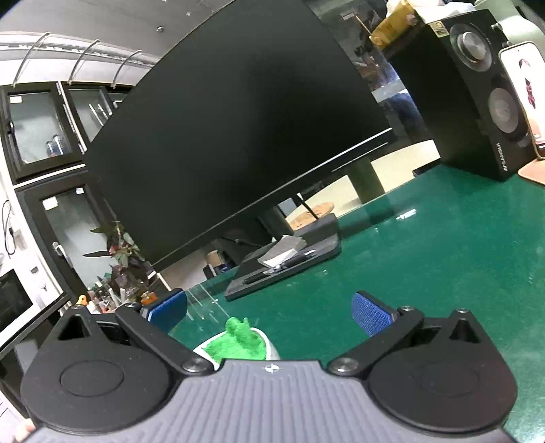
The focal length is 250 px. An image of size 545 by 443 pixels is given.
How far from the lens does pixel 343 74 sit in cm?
29.8

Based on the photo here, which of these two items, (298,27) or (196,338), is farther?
(196,338)

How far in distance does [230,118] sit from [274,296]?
0.909 ft

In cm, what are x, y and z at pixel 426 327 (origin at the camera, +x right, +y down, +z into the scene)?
(5.7, 3.5, 7.5)

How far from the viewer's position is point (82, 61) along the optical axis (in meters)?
1.303

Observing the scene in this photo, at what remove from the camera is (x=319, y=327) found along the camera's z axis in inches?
9.58

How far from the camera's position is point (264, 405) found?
0.140 feet

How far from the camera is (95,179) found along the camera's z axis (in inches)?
18.17

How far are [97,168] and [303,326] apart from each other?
20.22 inches

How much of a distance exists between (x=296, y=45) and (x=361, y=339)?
37.3cm

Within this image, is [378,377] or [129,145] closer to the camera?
[378,377]

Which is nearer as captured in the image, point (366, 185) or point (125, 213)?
point (125, 213)

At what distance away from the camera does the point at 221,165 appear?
15.58 inches

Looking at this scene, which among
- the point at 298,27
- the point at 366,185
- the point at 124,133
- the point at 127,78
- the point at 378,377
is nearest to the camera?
the point at 378,377

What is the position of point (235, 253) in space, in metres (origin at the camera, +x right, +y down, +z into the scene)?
(-0.273, 0.172, 2.037)

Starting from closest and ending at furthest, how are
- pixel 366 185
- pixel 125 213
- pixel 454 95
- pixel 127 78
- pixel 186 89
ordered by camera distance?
pixel 454 95, pixel 186 89, pixel 125 213, pixel 366 185, pixel 127 78

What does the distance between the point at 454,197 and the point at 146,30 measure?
112.00 inches

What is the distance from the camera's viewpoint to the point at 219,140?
37.9cm

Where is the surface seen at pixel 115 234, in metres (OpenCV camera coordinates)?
(-0.505, 0.011, 0.722)

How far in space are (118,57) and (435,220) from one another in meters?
2.612

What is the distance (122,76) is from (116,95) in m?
0.235

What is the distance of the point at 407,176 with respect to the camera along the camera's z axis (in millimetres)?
627

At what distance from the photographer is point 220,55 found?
1.038 feet
